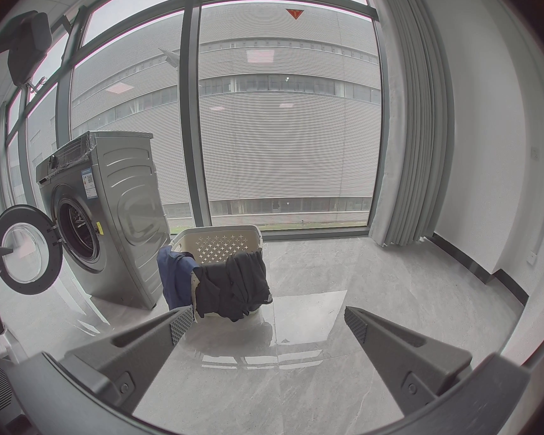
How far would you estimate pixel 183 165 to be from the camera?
108.9cm

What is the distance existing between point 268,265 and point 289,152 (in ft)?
2.649

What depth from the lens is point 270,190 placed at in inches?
49.75

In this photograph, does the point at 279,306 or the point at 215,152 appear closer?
the point at 279,306

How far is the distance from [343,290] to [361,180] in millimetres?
940

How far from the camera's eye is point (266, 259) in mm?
1094

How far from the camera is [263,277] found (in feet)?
1.818

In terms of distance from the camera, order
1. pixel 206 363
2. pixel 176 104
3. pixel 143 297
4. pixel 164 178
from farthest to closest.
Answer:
pixel 164 178 > pixel 176 104 > pixel 143 297 > pixel 206 363

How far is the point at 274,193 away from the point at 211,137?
636 mm

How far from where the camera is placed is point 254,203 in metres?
1.293

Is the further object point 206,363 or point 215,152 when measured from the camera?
point 215,152

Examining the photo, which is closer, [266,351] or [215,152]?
[266,351]

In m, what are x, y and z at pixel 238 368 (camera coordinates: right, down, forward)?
(-0.116, 0.543, 0.443)

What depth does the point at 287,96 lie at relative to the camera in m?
1.007

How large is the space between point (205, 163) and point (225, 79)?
0.625 m

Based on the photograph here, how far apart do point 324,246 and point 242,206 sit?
0.718 metres

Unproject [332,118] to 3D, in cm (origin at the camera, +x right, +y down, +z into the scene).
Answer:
(45.3, -74.2, 108.6)

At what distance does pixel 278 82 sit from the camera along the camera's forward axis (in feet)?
3.147

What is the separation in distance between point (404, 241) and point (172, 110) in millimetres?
2031

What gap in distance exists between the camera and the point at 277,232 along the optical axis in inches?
53.41

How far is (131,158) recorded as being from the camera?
1.822 feet

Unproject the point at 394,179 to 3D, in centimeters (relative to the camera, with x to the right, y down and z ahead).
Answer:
(86.0, -27.3, 99.3)

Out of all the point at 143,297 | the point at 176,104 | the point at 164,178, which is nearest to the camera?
the point at 143,297
